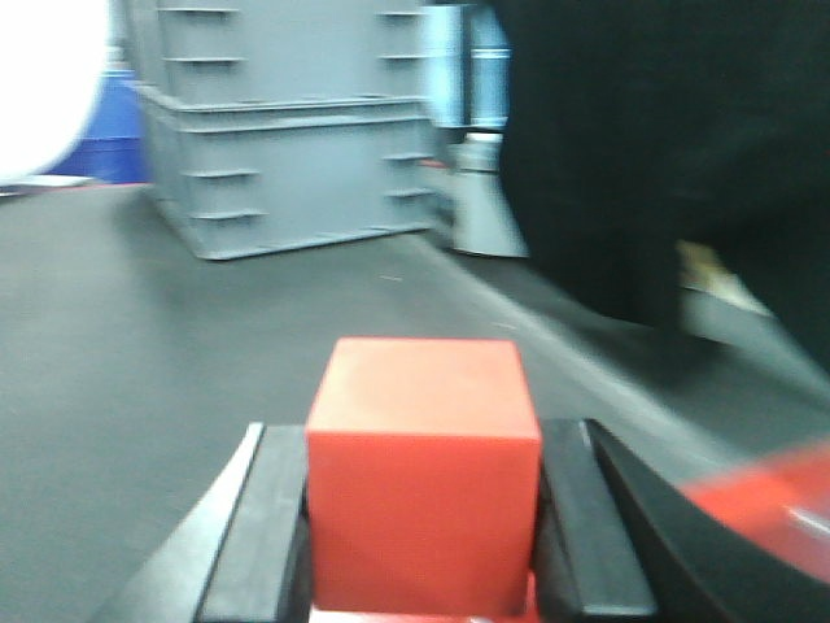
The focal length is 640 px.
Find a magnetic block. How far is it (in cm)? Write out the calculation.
Position in the image: (424, 438)
Opposite edges: (309, 474), (537, 479)
Span in pixels = √((537 − 309)² + (479 − 474)²) = 228 px
Actual span ≈ 3.1 cm
Distance = focal length × actual span ÷ span in pixels = 640 × 3.1 ÷ 228 = 8.7 cm
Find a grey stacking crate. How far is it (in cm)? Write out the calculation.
Position in the image: (252, 178)
Opposite edges: (279, 250), (285, 105)
Span in pixels = √((285 − 279)² + (250 − 105)²) = 145 px
Actual span ≈ 22.7 cm
Distance = focal length × actual span ÷ span in pixels = 640 × 22.7 ÷ 145 = 100.2 cm
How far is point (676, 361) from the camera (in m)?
0.723
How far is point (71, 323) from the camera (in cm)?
80.1
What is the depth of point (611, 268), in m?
0.729
